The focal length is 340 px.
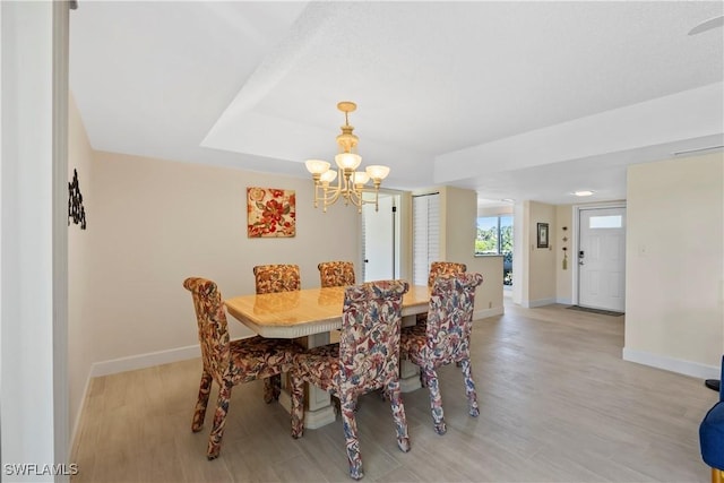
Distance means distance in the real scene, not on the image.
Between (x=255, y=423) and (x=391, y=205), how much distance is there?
3.92m

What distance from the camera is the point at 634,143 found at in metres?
2.88

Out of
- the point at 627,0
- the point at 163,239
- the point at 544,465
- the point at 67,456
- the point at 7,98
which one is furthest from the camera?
the point at 163,239

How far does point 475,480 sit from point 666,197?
3.31 metres

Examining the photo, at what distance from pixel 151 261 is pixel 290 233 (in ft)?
4.95

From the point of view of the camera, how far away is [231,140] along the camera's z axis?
3.12 metres

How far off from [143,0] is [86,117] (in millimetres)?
1559

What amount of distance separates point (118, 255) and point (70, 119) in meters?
1.60

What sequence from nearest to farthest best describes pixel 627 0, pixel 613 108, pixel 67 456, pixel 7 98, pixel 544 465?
pixel 7 98, pixel 67 456, pixel 627 0, pixel 544 465, pixel 613 108

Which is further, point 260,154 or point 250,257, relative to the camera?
point 250,257

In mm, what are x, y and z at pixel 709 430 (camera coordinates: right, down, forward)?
(1556, 845, 1517)

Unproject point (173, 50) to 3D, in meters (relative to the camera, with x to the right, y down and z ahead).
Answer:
(-0.87, -0.88, 1.57)

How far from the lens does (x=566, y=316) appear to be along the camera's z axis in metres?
5.67

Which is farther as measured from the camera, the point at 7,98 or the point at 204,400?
the point at 204,400

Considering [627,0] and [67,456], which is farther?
[627,0]

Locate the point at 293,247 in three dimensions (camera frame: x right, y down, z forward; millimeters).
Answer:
(-866, 72, 4289)

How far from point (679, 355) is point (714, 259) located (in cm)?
97

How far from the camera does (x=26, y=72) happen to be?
2.66 feet

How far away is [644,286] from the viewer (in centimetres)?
349

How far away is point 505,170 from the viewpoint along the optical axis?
3.76 meters

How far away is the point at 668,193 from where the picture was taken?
331 centimetres

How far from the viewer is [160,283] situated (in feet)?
11.3

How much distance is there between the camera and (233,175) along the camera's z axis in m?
3.83
